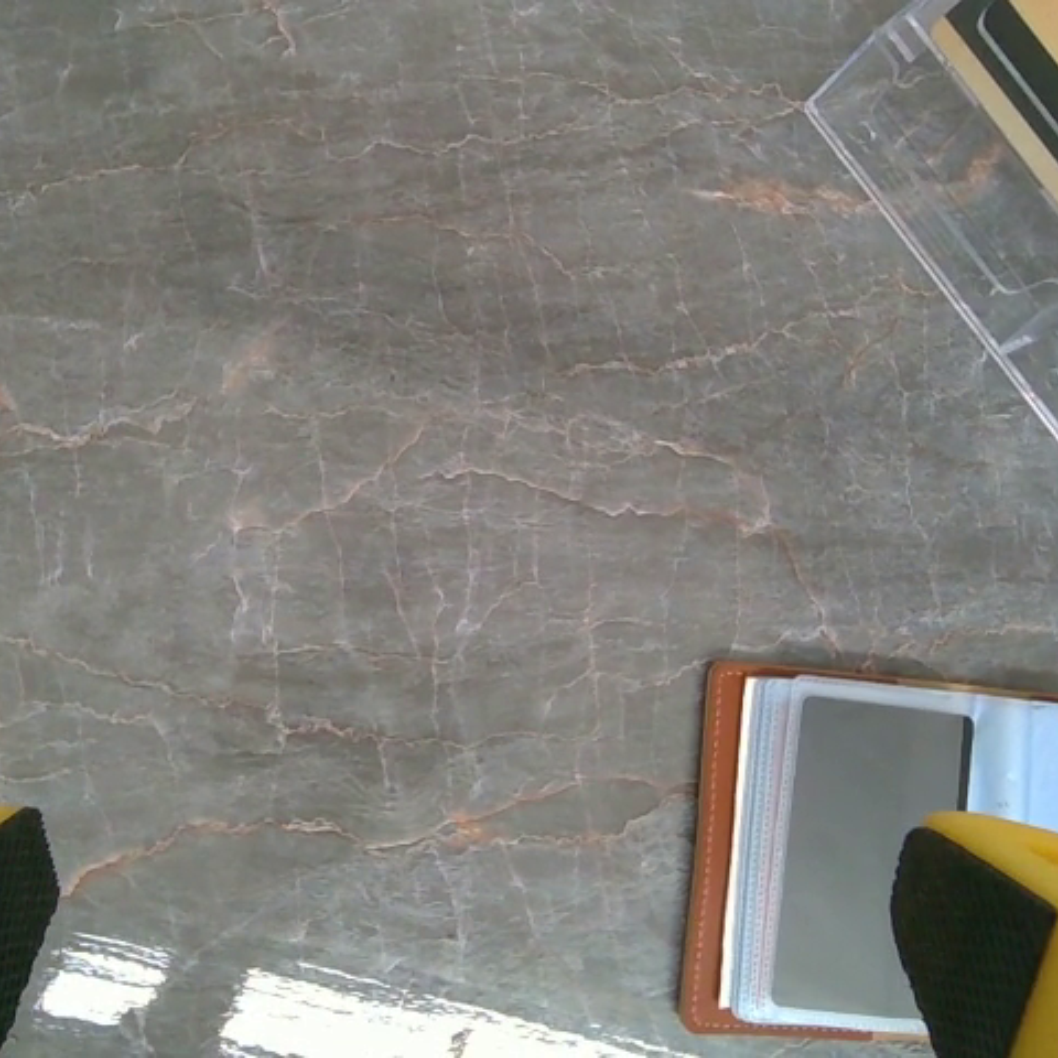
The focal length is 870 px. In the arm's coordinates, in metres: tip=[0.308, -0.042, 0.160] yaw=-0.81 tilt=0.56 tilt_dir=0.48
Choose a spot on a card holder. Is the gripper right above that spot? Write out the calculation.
Card holder: pixel (843, 860)
Where the gripper would land: (391, 701)
Offset right in the image ≈ 0.126 m
Offset up in the image ≈ -0.046 m
Image right, in the arm's axes = (cos(yaw), sin(yaw)) = (cos(-0.81), sin(-0.81)) = (0.689, -0.724)
Image up, in the arm's axes = (-sin(yaw), cos(yaw)) = (0.724, 0.689)
Move = offset right × image right + offset up × image up = 0.126 × (0.689, -0.724) + (-0.046) × (0.724, 0.689) = (0.054, -0.123) m
Goal = tip + move = (0.308, -0.042) + (0.054, -0.123) = (0.362, -0.165) m
Distance to move = √(0.054² + (-0.123)²) = 0.134 m
Lined up (within 0.02 m)? 0.134 ≥ 0.02, so no
